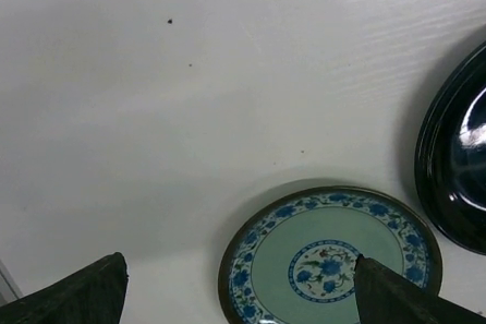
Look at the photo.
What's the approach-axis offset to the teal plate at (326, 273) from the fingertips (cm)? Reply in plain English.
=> Still 7.9 cm.
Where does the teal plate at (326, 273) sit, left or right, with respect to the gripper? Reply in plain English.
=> I'd say right.
